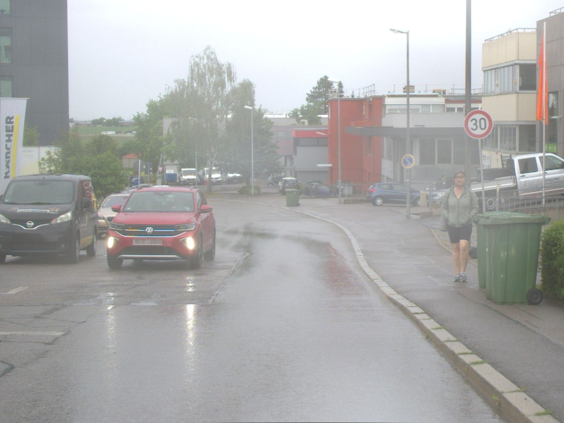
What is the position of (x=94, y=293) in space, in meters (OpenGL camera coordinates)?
(-2.71, -1.17, -17.46)

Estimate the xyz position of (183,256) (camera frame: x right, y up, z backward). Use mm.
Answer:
(-1860, -849, -22897)

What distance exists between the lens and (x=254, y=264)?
22.9m

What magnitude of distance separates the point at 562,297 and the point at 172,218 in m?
9.64

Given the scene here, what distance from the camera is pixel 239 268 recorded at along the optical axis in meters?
22.8

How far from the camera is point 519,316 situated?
1299cm

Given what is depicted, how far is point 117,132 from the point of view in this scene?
57223mm

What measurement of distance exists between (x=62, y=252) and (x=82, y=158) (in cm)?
2305

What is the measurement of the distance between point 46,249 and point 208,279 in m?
5.58

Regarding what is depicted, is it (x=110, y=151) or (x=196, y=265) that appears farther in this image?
(x=110, y=151)

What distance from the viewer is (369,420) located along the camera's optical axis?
7.98 m

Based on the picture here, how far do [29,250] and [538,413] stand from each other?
17.6 metres

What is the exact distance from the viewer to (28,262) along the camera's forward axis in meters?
23.9

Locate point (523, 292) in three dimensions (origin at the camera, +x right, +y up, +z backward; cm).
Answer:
(284, -95, -1419)

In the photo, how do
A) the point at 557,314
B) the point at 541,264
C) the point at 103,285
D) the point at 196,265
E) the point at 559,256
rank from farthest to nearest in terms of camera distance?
the point at 196,265 > the point at 103,285 > the point at 559,256 > the point at 541,264 > the point at 557,314

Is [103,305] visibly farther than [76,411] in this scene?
Yes

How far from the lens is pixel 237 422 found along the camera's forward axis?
785cm

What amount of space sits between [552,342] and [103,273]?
11703mm

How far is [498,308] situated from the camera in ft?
46.5

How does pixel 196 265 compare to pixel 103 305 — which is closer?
pixel 103 305

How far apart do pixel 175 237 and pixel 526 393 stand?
1470 cm

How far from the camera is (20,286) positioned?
60.2 feet

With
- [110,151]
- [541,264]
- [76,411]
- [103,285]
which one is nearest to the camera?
[76,411]
